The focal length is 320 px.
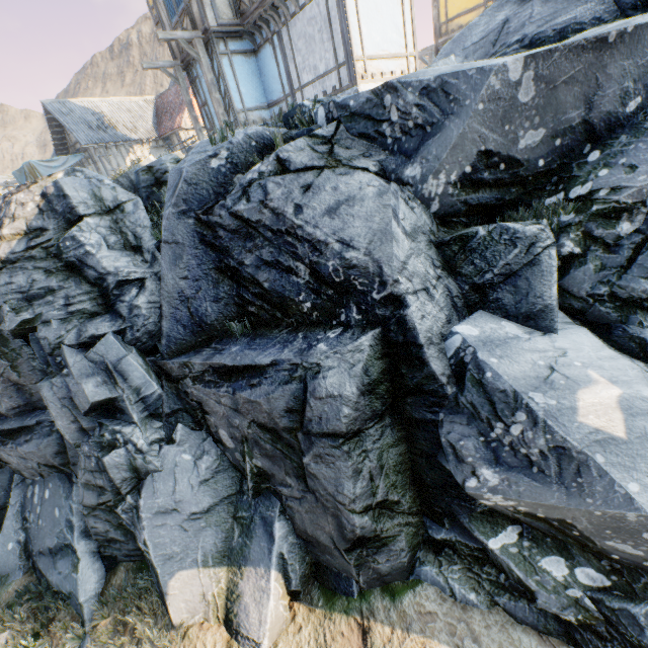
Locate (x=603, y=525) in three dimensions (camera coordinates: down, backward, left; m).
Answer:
(2.58, -4.13, -3.57)

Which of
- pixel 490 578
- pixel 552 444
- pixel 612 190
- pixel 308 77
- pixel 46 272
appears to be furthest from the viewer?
pixel 308 77

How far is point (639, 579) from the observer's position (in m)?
4.61

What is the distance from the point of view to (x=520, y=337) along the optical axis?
197 inches

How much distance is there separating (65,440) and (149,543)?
296 cm

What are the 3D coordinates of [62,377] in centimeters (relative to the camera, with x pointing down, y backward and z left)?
(101, -616, 498)

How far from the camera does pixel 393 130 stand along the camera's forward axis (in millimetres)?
5199

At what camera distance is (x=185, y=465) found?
21.2ft

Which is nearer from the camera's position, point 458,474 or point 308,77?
point 458,474

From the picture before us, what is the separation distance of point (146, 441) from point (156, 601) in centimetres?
289

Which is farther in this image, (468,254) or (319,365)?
(468,254)

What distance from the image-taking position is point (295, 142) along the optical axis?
18.1 ft

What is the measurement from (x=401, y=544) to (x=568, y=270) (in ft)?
18.2

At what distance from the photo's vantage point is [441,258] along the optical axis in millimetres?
5406

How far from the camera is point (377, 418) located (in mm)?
5133

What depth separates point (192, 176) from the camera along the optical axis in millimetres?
6215

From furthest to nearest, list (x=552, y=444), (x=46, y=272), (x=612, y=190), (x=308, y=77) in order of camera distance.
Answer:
(x=308, y=77), (x=46, y=272), (x=612, y=190), (x=552, y=444)

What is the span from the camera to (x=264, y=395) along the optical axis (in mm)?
5164

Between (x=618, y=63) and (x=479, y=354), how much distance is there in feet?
14.8

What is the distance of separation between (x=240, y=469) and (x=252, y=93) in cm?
1330

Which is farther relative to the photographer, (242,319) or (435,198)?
(242,319)

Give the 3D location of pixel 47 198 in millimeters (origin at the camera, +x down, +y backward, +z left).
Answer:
(-2610, -6762, 5779)

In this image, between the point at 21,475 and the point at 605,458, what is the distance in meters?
12.0
